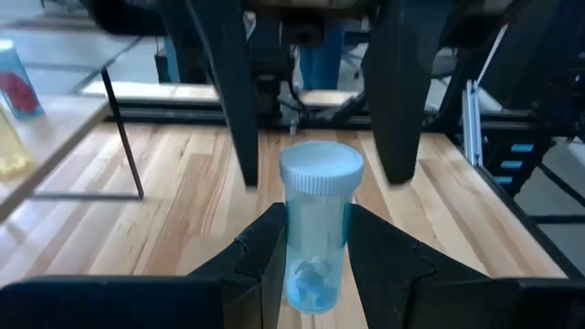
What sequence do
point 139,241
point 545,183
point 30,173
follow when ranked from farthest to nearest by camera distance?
point 545,183, point 139,241, point 30,173

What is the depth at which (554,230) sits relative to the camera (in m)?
1.51

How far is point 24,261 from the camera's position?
313 millimetres

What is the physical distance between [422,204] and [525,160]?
1.222 ft

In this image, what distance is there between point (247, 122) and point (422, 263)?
0.227ft

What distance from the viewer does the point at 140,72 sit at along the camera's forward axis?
2.76m

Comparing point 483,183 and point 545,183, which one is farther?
point 545,183

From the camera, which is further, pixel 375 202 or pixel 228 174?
pixel 228 174

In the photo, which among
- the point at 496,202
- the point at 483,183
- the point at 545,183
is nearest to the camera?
the point at 496,202

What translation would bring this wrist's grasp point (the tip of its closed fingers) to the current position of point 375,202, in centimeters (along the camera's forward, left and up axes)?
(31.3, -10.5, -3.2)

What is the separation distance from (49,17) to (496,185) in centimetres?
526.3

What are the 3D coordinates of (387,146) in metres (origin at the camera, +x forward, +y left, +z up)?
(0.109, -0.034, 0.007)

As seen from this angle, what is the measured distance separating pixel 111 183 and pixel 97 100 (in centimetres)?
15.6

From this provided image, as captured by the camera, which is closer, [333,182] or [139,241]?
[333,182]

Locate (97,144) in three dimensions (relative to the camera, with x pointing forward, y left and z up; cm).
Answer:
(49.0, 32.9, 3.7)

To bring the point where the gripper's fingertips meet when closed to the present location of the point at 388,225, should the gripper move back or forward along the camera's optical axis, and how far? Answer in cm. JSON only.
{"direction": "back", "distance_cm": 2.4}

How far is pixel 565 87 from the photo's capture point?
0.56 meters

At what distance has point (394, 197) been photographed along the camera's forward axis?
0.43 m

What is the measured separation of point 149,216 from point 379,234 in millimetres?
364

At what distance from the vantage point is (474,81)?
20.56 inches

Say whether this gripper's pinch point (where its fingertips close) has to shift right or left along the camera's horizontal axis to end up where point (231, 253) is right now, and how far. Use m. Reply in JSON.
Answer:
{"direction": "left", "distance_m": 0.024}

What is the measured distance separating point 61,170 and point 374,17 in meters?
0.50

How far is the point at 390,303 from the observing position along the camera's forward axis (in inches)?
2.76

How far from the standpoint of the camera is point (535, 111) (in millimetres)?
638

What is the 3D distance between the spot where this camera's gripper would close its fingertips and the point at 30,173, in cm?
22.7

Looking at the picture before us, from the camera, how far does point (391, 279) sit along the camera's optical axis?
0.229ft

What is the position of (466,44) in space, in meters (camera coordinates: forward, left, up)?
(0.145, -0.085, 0.060)
